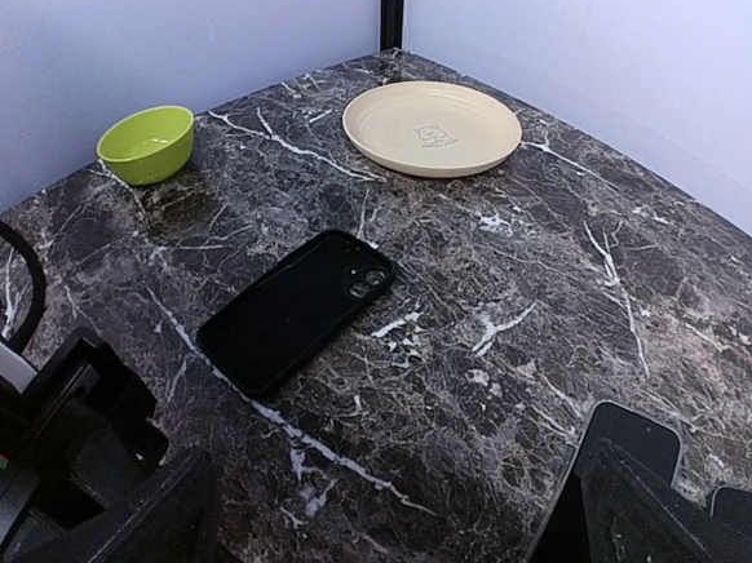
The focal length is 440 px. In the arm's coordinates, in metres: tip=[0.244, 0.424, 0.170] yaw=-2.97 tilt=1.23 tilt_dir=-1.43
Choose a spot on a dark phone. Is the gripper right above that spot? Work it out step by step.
Dark phone: at (561, 540)
Spot straight below the gripper: (385, 551)
Gap right in the picture ~ 0.099 m
Gap up in the picture ~ -0.001 m
Picture right, in the arm's axes = (cos(yaw), sin(yaw)) = (cos(-2.97), sin(-2.97)) = (-0.985, -0.171)
Picture up, in the arm's axes = (-sin(yaw), cos(yaw)) = (0.171, -0.985)
Move = gap right * picture right + gap up * picture up = 0.099 * (-0.985, -0.171) + (-0.001) * (0.171, -0.985) = (-0.098, -0.016) m
Goal = tip + move = (0.244, 0.424) + (-0.098, -0.016) = (0.146, 0.408) m
Length of the move = sqrt((-0.098)**2 + (-0.016)**2) = 0.099 m
Lined up (within 0.02 m)? 0.099 >= 0.02, so no
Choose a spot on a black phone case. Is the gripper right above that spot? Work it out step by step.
Black phone case: at (337, 279)
Spot straight below the gripper: (385, 551)
Gap right in the picture ~ -0.040 m
Gap up in the picture ~ 0.197 m
Picture right, in the arm's axes = (cos(yaw), sin(yaw)) = (cos(-2.97), sin(-2.97)) = (-0.985, -0.171)
Picture up, in the arm's axes = (-sin(yaw), cos(yaw)) = (0.171, -0.985)
Move = gap right * picture right + gap up * picture up = -0.040 * (-0.985, -0.171) + 0.197 * (0.171, -0.985) = (0.073, -0.187) m
Goal = tip + move = (0.244, 0.424) + (0.073, -0.187) = (0.317, 0.237) m
Length of the move = sqrt(0.073**2 + (-0.187)**2) = 0.201 m
Lined up (within 0.02 m)? 0.201 >= 0.02, so no
